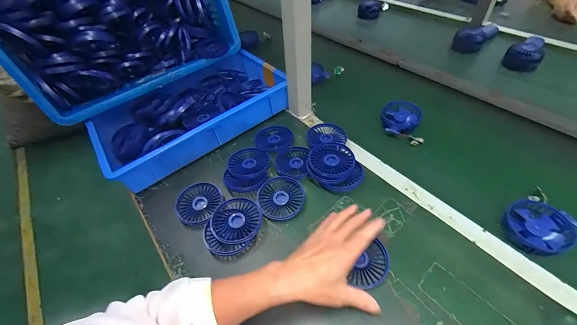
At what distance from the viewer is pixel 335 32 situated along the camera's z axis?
3.646 feet

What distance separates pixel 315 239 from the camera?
0.379 m

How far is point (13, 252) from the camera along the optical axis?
4.350 ft

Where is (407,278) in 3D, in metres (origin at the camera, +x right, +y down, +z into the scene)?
(0.176, 0.171, 0.397)

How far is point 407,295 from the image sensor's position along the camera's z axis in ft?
1.257

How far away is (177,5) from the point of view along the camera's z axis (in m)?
0.715

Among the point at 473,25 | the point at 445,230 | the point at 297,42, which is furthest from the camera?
the point at 473,25

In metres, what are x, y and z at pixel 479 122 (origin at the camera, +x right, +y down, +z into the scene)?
(0.525, -0.109, 0.735)

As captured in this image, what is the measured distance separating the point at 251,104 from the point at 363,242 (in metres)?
0.376

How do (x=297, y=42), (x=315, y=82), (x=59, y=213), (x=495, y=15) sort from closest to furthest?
(x=297, y=42), (x=315, y=82), (x=495, y=15), (x=59, y=213)

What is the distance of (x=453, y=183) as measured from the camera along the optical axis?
803mm

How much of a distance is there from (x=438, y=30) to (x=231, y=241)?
1.151 meters

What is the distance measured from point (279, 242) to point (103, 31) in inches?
24.90

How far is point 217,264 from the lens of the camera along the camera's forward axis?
449 mm

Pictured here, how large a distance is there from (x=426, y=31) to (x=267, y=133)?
2.983ft

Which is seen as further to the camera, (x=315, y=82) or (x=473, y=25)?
(x=473, y=25)

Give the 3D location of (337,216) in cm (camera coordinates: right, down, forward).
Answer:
(7.6, 8.2, 41.1)

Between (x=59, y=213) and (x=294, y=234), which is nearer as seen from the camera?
(x=294, y=234)

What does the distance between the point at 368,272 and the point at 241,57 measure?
2.090 feet

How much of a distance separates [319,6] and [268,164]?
98.7 cm

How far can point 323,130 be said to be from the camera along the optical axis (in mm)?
609

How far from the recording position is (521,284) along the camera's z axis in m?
0.371

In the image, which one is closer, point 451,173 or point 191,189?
point 191,189
